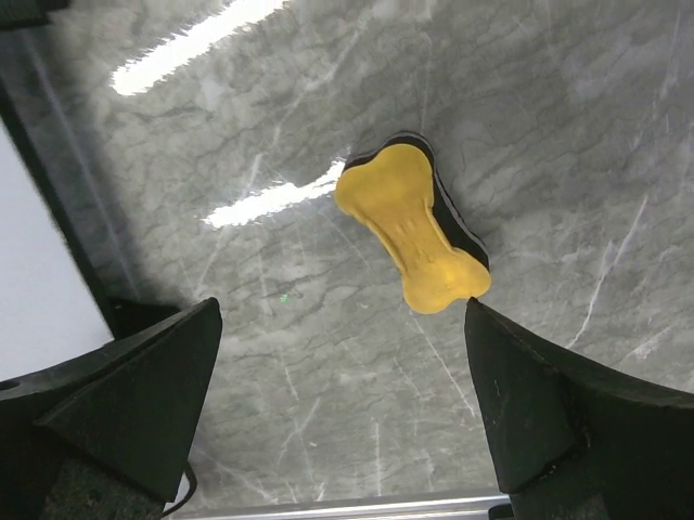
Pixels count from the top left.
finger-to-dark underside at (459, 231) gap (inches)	2.3
